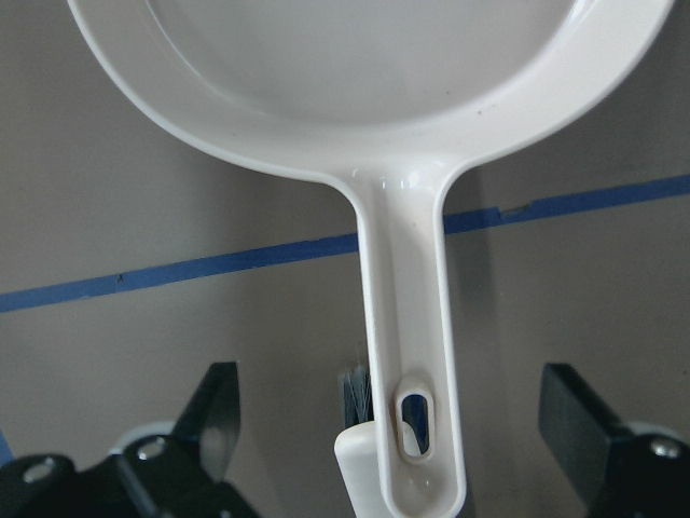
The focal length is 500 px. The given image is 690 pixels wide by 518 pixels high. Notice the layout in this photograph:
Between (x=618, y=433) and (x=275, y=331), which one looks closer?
(x=618, y=433)

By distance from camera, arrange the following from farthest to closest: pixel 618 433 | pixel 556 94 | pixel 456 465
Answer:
pixel 556 94 > pixel 456 465 > pixel 618 433

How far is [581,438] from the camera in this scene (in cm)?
11.6

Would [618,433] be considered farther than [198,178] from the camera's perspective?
No

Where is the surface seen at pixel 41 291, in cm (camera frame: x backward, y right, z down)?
(-24.6, -15.2, 1.7)

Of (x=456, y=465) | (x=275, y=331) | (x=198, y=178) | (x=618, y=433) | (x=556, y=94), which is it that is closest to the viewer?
(x=618, y=433)

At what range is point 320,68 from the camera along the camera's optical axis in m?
0.220

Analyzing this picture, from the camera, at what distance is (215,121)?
208 mm

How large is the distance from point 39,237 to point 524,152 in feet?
0.769

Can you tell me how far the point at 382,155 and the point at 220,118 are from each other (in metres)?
0.071

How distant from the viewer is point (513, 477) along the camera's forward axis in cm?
27.6

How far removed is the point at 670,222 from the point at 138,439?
0.251 metres

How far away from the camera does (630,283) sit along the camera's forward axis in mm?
250

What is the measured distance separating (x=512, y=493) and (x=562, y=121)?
0.203 meters

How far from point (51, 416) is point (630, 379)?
0.307m

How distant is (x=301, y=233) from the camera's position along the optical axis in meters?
0.241

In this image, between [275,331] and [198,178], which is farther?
[275,331]

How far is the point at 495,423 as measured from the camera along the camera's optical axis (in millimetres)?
268

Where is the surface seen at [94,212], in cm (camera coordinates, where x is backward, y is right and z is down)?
(-23.6, -12.1, -2.2)

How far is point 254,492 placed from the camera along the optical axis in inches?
10.87

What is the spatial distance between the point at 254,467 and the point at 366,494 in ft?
0.280

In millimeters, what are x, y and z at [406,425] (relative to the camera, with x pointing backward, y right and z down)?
(-191, 22, 64)

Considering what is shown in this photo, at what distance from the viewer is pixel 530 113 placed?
0.210m
